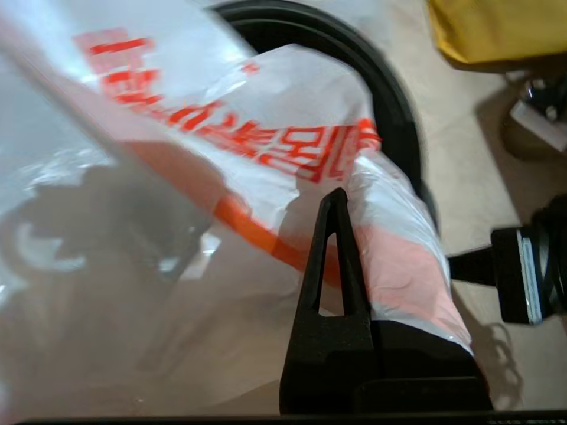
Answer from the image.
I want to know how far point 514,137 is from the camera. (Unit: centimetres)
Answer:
67.3 centimetres
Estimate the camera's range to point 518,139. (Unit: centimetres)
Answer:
66.2 centimetres
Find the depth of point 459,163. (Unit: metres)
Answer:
0.681 metres
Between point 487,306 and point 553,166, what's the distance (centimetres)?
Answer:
32.4 centimetres
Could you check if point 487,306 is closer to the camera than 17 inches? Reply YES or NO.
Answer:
NO
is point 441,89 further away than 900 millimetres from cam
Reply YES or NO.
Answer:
NO
